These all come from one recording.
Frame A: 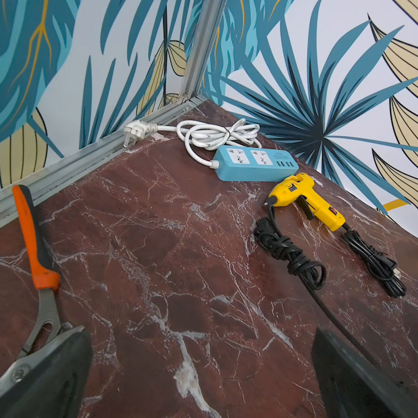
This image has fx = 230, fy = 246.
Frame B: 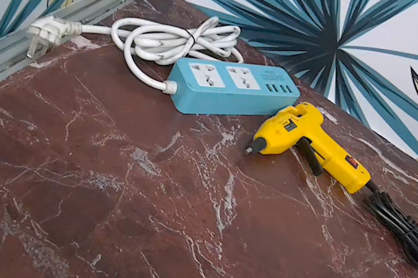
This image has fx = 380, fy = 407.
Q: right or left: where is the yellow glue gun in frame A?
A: right
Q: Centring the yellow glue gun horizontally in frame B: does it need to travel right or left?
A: left
